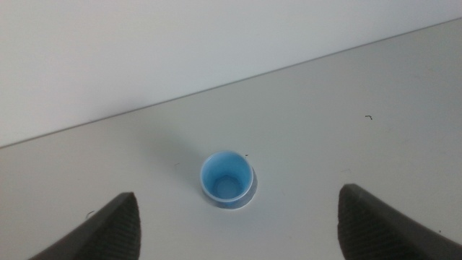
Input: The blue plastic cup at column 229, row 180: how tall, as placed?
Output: Approx. 7.7 centimetres
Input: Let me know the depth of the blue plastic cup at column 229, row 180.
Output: Approx. 51.0 centimetres
